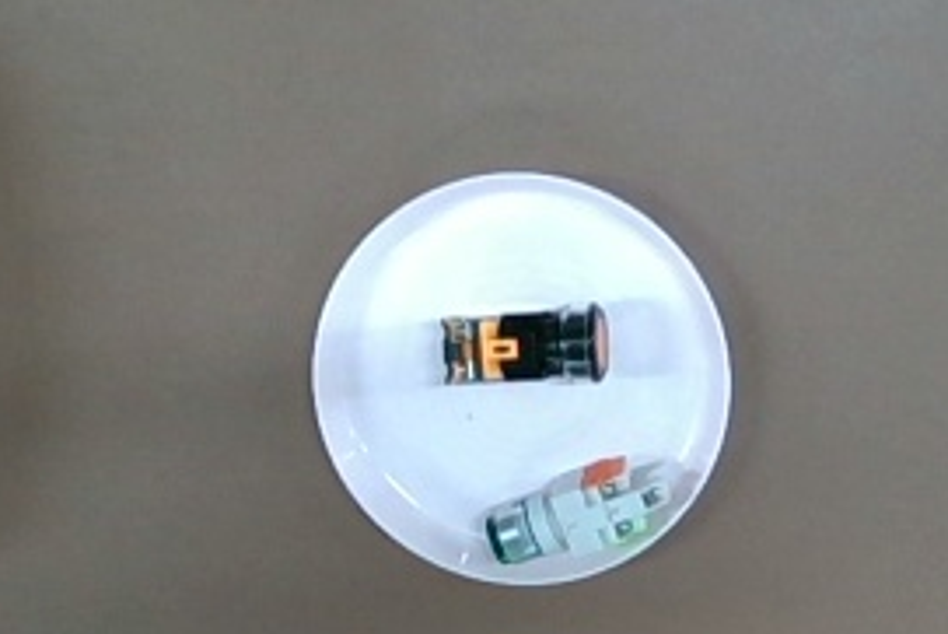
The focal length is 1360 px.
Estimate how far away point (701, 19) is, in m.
0.575
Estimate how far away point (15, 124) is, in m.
0.592
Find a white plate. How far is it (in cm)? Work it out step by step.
Location: (432, 453)
Edge pixels: (313, 378), (729, 378)
Size in pixels = 729 - 313 = 416 px
Actual size ≈ 18.5 cm
Distance = focal length × actual size / size in pixels = 1360 × 18.5 / 416 = 60.5 cm
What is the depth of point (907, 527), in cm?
63.0
